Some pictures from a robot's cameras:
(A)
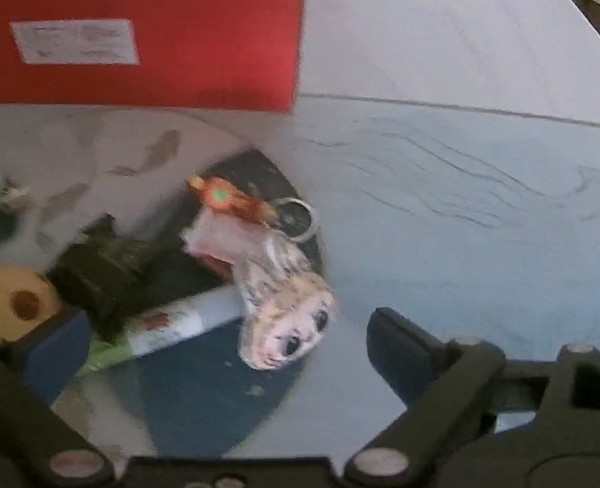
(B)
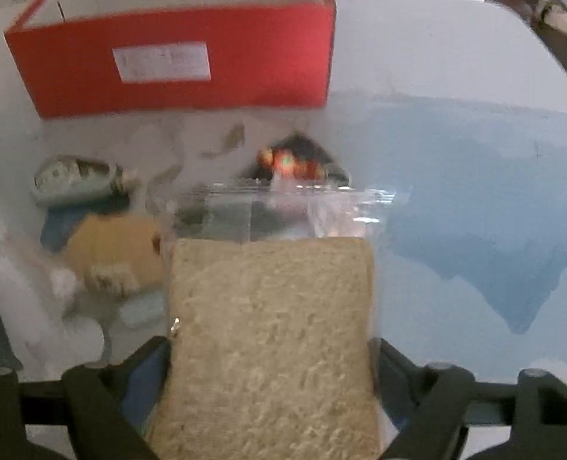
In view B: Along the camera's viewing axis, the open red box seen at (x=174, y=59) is 334 millimeters out.
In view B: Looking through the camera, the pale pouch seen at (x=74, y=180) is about 321 millimeters away.
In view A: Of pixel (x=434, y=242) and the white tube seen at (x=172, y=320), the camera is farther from pixel (x=434, y=242).
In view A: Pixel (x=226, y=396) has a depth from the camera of 229 millimeters.
